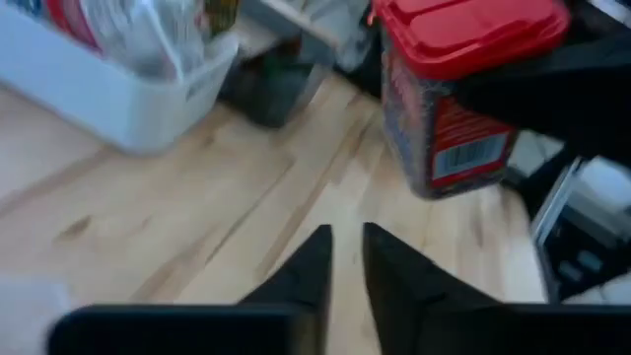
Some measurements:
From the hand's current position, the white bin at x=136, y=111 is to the left.
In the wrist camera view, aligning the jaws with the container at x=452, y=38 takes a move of 3 cm right and 6 cm up.
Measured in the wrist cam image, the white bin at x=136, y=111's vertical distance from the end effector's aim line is 2 cm up.
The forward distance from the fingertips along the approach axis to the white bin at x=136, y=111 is 15 cm.
